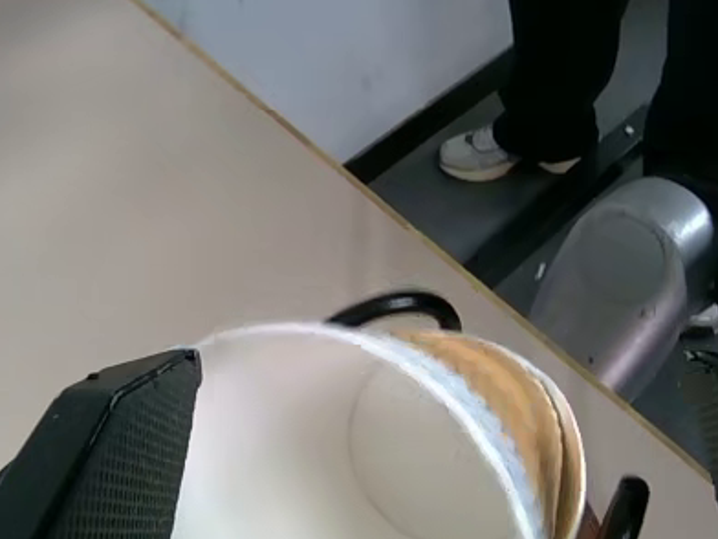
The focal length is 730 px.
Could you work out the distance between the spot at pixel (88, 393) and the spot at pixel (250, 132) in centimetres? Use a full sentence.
A string stretched from the spot at pixel (88, 393) to the spot at pixel (250, 132) would measure 32.5 cm.
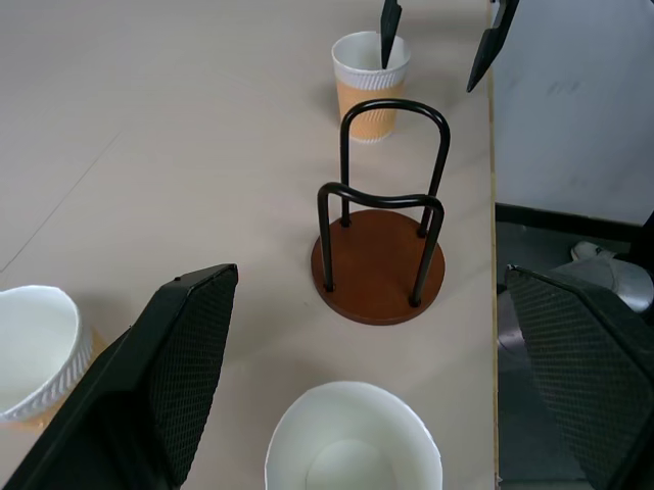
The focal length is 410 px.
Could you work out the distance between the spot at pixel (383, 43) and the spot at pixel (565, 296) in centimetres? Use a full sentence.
A string stretched from the spot at pixel (383, 43) to the spot at pixel (565, 296) would measure 32.6 cm.
